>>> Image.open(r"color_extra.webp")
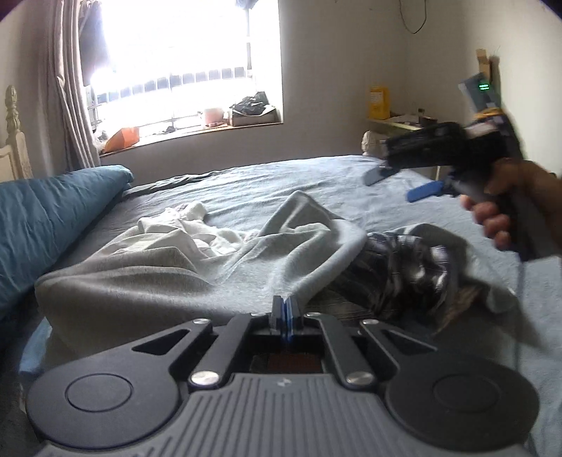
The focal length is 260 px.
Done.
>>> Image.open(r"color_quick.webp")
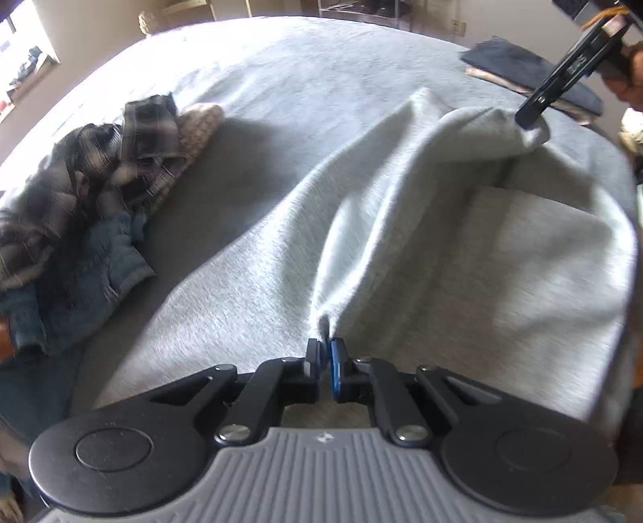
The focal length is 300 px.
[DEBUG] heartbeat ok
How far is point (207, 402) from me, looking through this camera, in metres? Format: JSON {"answer_m": 0.073}
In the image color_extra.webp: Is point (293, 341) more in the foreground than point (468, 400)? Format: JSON {"answer": false}
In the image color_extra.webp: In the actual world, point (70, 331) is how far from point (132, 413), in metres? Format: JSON {"answer_m": 0.274}
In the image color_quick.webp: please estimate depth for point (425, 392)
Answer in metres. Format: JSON {"answer_m": 0.086}
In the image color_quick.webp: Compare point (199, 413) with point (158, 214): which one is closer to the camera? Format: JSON {"answer": "point (199, 413)"}
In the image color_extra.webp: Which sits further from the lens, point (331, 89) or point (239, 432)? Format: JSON {"answer": "point (331, 89)"}
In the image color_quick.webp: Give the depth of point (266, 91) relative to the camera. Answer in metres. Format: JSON {"answer_m": 0.381}
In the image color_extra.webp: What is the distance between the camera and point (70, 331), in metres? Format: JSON {"answer_m": 0.211}
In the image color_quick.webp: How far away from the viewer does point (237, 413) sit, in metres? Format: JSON {"answer_m": 0.068}
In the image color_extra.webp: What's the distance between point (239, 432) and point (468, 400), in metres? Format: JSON {"answer_m": 0.054}
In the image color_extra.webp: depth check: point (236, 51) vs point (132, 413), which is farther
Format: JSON {"answer": "point (236, 51)"}
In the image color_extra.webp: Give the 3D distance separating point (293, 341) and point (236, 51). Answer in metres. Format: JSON {"answer_m": 2.598}
